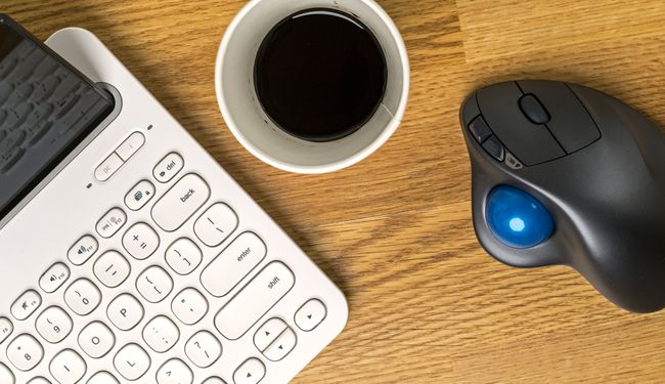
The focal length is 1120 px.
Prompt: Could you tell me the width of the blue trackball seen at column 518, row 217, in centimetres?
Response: 3.2 centimeters

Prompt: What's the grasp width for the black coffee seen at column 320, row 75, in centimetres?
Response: 6.0 centimeters

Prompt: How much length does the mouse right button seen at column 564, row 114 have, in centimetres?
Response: 3.6 centimeters

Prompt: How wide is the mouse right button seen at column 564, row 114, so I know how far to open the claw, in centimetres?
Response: 1.8 centimeters

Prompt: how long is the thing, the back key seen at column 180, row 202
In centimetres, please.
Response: 2.9 centimeters

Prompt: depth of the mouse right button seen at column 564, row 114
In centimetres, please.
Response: 49.3 centimeters

